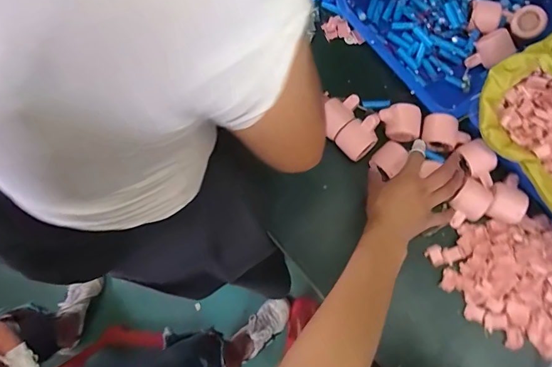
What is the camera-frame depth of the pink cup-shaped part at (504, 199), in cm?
65.0
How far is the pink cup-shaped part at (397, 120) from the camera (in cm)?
67.4
